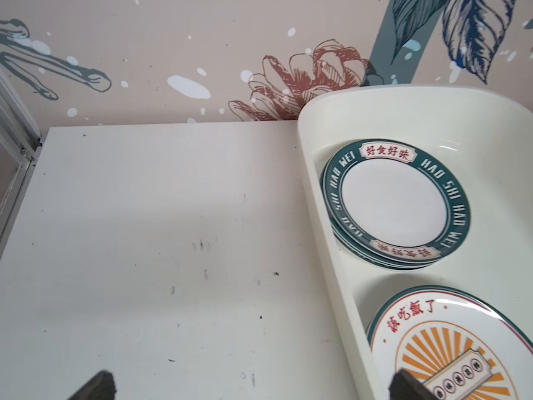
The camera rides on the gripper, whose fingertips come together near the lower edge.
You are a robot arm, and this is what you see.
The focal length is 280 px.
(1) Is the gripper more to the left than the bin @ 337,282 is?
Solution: Yes
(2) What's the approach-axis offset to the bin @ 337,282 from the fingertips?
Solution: 13.0 centimeters
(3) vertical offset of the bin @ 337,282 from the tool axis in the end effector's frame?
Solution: 6.2 centimeters down
